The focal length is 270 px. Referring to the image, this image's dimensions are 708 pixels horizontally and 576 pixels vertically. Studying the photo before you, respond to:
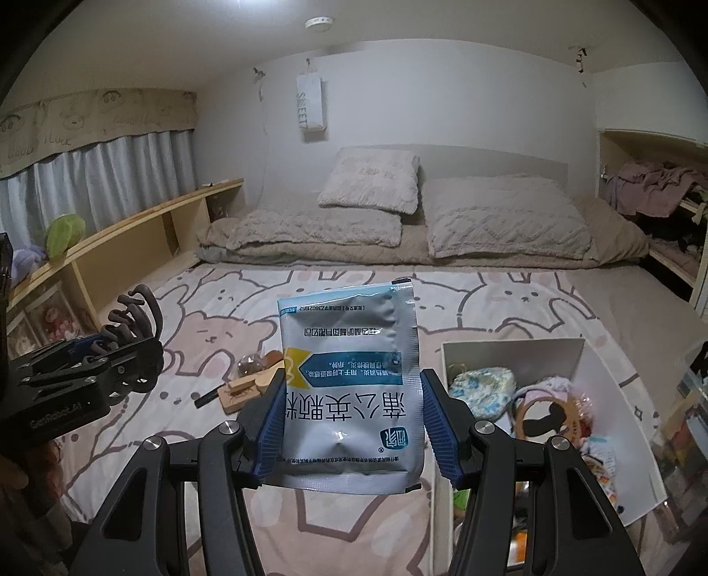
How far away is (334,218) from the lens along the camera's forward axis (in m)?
0.982

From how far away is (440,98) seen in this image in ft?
3.080

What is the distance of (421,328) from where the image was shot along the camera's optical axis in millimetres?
597

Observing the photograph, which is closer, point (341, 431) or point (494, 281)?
point (341, 431)

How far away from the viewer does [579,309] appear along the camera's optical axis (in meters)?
0.554

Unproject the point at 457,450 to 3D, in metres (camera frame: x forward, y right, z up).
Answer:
(0.067, 0.029, -0.041)

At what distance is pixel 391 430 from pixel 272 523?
11.66 inches

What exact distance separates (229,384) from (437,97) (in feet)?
4.379

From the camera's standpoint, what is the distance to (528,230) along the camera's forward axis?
31.59 inches

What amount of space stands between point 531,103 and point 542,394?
1.343m

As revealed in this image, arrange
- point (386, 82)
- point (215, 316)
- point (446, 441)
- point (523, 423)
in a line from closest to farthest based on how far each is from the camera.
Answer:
point (446, 441), point (523, 423), point (215, 316), point (386, 82)

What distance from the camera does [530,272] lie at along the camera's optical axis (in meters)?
0.765

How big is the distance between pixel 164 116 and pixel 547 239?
1823 millimetres

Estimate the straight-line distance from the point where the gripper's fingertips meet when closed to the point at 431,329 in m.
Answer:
0.490

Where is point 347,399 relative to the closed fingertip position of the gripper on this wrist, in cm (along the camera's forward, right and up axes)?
(-2.6, -0.5, -0.1)

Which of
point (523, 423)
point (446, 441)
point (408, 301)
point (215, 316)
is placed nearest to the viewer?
point (446, 441)

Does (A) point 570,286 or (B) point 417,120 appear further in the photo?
(B) point 417,120

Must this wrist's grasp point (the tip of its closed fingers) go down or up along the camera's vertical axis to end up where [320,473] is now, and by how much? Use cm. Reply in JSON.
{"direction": "down", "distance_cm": 2.9}

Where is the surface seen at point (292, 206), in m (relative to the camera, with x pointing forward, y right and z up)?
(1.037, -0.260, 0.400)

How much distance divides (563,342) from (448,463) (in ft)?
1.323

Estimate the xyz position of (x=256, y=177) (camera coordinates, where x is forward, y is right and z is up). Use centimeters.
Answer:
(127.9, -53.6, 68.2)

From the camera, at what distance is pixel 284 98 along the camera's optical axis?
1033 millimetres

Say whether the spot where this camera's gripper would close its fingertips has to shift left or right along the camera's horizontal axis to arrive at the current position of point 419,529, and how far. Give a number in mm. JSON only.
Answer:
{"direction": "right", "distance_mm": 73}

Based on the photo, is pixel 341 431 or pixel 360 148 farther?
pixel 360 148

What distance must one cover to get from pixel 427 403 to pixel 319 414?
0.139 ft

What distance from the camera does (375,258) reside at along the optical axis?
0.914 metres

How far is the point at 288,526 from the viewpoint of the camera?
24.8 cm
